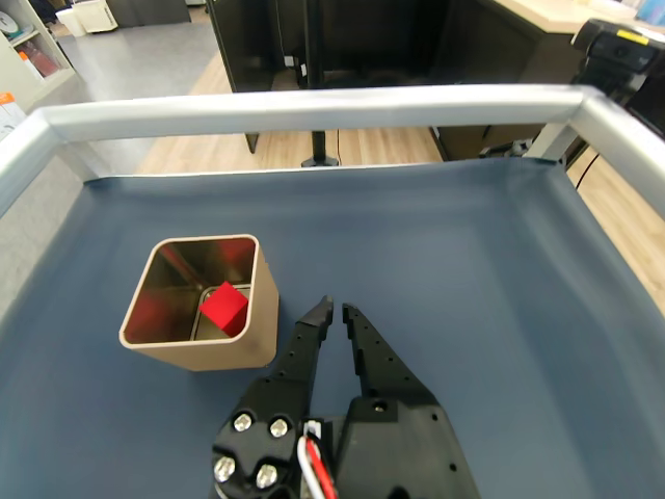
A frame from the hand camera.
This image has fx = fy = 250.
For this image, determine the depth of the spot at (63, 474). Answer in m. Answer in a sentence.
The depth of the spot at (63, 474) is 0.165m.
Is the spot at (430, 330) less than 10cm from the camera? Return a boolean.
false
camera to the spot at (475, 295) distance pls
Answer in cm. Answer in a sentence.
The camera sees the spot at (475, 295) at a depth of 24.1cm.
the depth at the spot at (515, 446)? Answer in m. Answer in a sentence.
The spot at (515, 446) sits 0.177m from the camera.
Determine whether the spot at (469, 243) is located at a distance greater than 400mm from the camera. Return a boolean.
false
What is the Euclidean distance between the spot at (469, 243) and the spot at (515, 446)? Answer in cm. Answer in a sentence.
A straight line from the spot at (469, 243) to the spot at (515, 446) would be 17.5cm long.
